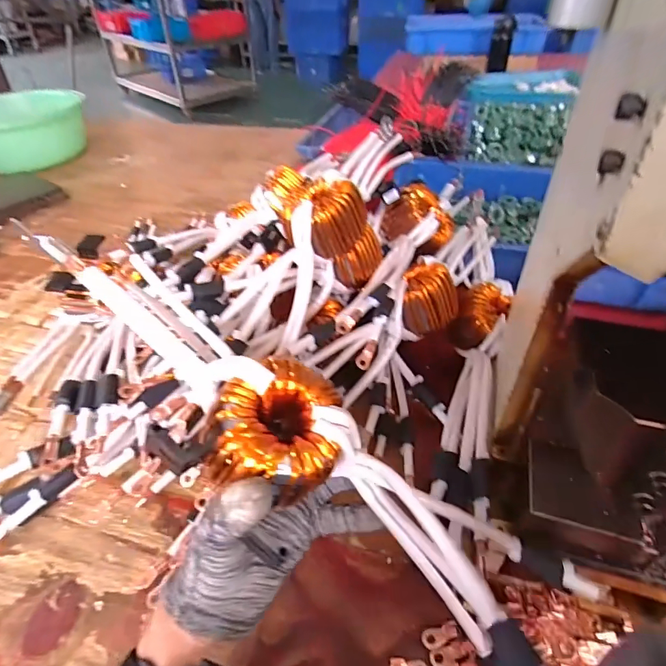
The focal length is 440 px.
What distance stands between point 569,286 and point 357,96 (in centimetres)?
102.7

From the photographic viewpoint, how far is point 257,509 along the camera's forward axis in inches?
8.48

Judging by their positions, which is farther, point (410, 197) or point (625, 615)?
point (410, 197)

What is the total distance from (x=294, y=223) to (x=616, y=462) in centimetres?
31.5

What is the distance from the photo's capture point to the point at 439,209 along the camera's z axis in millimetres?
540

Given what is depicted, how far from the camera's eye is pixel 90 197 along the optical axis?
2.858 feet

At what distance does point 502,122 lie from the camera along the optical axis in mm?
949

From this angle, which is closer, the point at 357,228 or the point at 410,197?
the point at 357,228

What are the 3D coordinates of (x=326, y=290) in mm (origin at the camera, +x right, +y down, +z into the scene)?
(-7, -45, 470)

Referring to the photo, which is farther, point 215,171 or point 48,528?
point 215,171

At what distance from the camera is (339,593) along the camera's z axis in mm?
332

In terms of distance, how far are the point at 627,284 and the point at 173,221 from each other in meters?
0.70

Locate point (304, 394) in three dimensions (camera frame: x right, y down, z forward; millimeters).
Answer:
(-17, 37, 265)

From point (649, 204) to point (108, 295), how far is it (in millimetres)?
282

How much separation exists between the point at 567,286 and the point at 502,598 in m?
0.23

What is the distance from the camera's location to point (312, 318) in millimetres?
462

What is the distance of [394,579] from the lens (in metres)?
0.34

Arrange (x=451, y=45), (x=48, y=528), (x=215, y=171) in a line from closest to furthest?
(x=48, y=528) < (x=215, y=171) < (x=451, y=45)

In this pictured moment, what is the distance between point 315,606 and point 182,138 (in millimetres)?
1185

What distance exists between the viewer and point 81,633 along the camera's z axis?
319mm

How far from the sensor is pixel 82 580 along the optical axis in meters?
0.35

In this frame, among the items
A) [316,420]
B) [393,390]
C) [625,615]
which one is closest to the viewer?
[316,420]

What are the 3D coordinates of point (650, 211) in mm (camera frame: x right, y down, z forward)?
(116, -44, 160)
